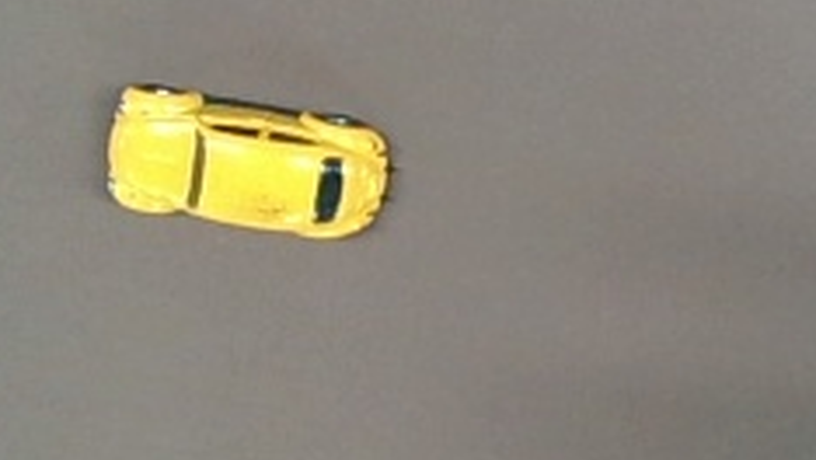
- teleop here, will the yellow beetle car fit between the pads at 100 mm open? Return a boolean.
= True
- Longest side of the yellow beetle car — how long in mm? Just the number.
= 106
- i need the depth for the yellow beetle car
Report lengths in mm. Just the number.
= 497
